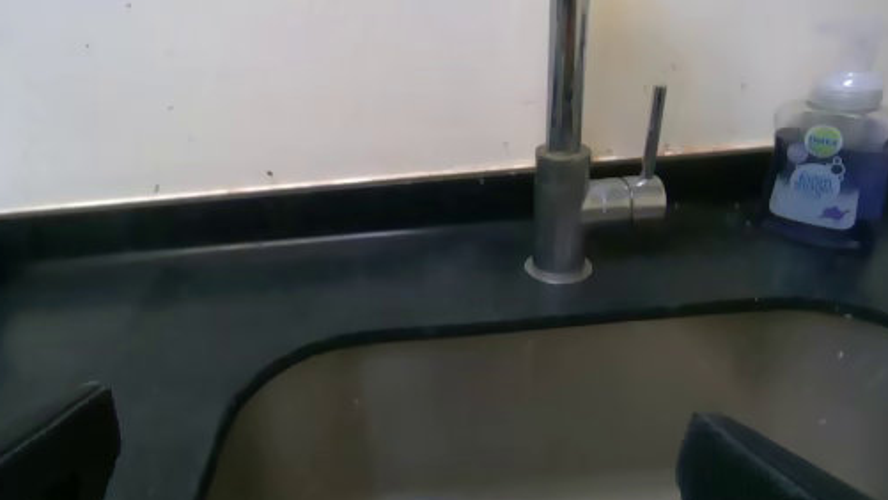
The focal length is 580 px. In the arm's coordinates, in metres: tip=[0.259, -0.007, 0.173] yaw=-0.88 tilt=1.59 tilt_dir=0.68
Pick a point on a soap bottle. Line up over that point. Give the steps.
Soap bottle: pixel (839, 132)
Spot straight below the gripper: below the picture
Error right in the picture ~ 0.296 m
Error up in the picture ~ 0.322 m
Picture right, in the arm's axes = (cos(yaw), sin(yaw)) = (cos(-0.88), sin(-0.88)) = (0.637, -0.771)
Picture up, in the arm's axes = (-sin(yaw), cos(yaw)) = (0.771, 0.637)
Move = error right * picture right + error up * picture up = 0.296 * (0.637, -0.771) + 0.322 * (0.771, 0.637) = (0.437, -0.023) m
Target = tip + move = (0.259, -0.007) + (0.437, -0.023) = (0.696, -0.030) m
Distance to move = sqrt(0.437**2 + (-0.023)**2) = 0.438 m
Lined up to begin with (within 0.02 m)? 0.438 >= 0.02, so no
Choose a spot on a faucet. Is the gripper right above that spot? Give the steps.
Faucet: pixel (580, 201)
Spot straight below the gripper: below the picture
Error right in the picture ~ 0.108 m
Error up in the picture ~ 0.289 m
Picture right, in the arm's axes = (cos(yaw), sin(yaw)) = (cos(-0.88), sin(-0.88)) = (0.637, -0.771)
Picture up, in the arm's axes = (-sin(yaw), cos(yaw)) = (0.771, 0.637)
Move = error right * picture right + error up * picture up = 0.108 * (0.637, -0.771) + 0.289 * (0.771, 0.637) = (0.292, 0.101) m
Target = tip + move = (0.259, -0.007) + (0.292, 0.101) = (0.551, 0.094) m
Distance to move = sqrt(0.292**2 + 0.101**2) = 0.309 m
Lined up (within 0.02 m)? 0.309 >= 0.02, so no
